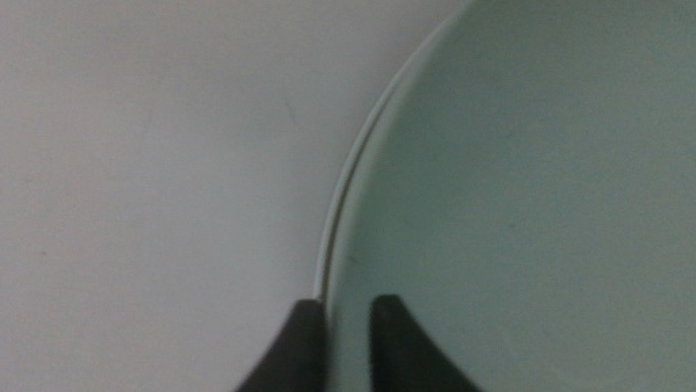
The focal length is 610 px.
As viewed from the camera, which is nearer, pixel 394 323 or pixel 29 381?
pixel 394 323

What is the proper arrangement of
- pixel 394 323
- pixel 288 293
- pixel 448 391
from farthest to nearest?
pixel 288 293
pixel 394 323
pixel 448 391

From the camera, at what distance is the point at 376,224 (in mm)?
159

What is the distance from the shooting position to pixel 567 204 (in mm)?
170

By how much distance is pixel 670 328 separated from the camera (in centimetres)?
18.6

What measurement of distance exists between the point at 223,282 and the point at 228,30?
68 mm

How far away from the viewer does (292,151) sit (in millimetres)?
168

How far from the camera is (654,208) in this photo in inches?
7.00

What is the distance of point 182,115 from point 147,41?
21mm

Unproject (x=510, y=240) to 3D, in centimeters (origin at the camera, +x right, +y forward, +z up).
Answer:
(4.4, 16.7, -1.2)

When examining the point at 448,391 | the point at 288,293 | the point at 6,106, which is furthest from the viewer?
the point at 288,293

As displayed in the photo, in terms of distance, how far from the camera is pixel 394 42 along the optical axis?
6.79 inches

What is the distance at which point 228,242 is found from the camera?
0.546ft

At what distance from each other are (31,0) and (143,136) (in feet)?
0.135

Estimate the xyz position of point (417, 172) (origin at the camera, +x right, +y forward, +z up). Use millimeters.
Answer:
(18, 159, 6)

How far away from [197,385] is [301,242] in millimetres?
48

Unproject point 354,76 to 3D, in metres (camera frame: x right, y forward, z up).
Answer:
(0.002, 0.171, 0.033)

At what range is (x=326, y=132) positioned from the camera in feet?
0.558

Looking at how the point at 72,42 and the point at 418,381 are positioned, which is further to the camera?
the point at 72,42

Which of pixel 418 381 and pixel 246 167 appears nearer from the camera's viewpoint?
pixel 418 381

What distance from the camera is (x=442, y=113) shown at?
0.159 m

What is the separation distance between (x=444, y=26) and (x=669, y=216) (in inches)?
3.35

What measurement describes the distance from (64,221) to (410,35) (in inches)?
4.14
